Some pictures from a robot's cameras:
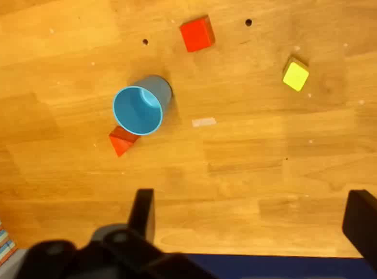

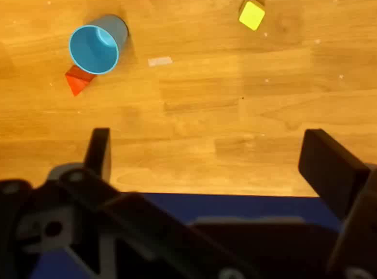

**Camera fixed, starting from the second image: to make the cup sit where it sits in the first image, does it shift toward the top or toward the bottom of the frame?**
toward the bottom

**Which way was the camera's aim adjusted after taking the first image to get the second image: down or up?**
down

